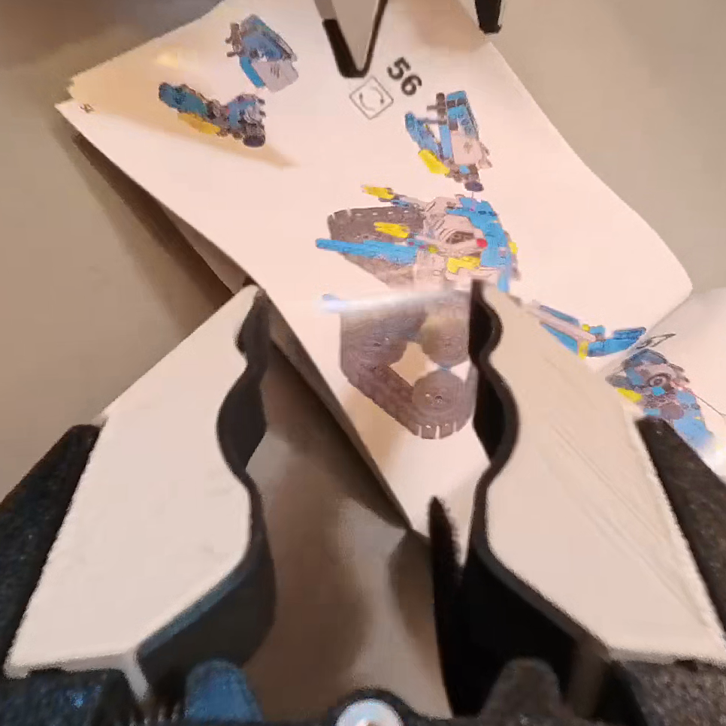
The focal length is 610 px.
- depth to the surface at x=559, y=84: 23.0 cm.
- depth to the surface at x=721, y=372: 17.0 cm.
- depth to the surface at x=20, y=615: 6.7 cm.
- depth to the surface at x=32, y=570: 7.2 cm.
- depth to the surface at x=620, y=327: 20.2 cm.
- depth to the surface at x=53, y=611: 6.7 cm.
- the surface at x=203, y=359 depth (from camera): 10.6 cm.
